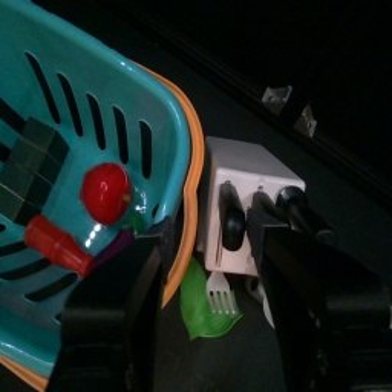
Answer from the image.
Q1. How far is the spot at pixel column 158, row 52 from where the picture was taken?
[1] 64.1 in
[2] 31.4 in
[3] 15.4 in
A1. 3

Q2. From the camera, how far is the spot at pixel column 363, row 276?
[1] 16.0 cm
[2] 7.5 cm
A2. 2

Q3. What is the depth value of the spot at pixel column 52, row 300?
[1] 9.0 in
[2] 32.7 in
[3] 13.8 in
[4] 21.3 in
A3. 1

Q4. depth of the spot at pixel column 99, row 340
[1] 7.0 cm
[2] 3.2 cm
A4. 1

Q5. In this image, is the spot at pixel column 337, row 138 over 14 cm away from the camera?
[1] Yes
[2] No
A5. 1

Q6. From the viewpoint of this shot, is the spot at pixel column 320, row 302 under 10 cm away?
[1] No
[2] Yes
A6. 2

